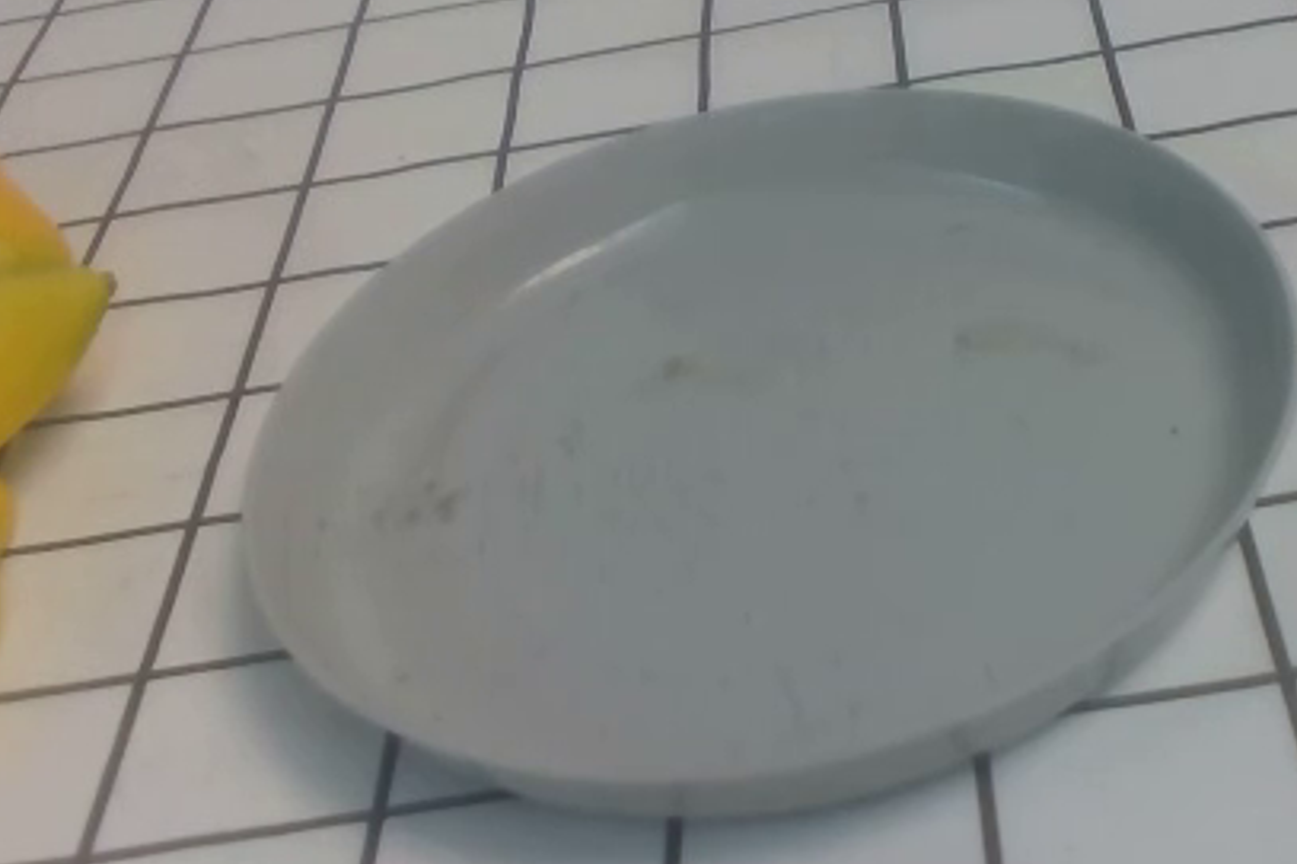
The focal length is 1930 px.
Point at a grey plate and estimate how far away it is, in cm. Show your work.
Position in the image: (779, 451)
Endpoints: (249, 567), (1294, 349)
Apparent span = sqrt((1294 - 249)^2 + (567 - 349)^2) = 1067 px
Real span ≈ 18.6 cm
Distance = focal length * real span / apparent span = 1930 * 18.6 / 1067 = 33.6 cm
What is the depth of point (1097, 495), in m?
0.336
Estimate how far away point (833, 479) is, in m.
0.351
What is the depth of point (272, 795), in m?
0.317
